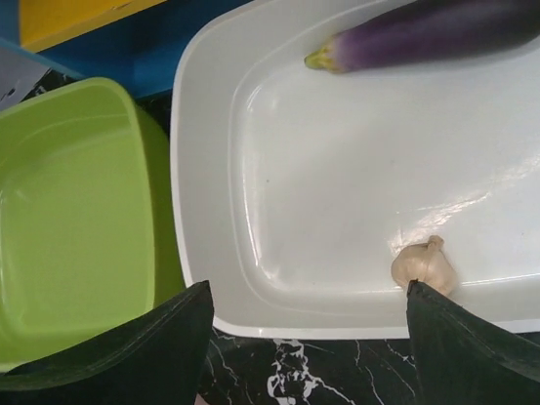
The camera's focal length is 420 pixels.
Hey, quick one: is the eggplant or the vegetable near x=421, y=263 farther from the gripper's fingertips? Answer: The eggplant
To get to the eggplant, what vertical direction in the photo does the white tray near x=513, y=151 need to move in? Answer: Up
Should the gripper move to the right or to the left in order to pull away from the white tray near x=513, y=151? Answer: Left
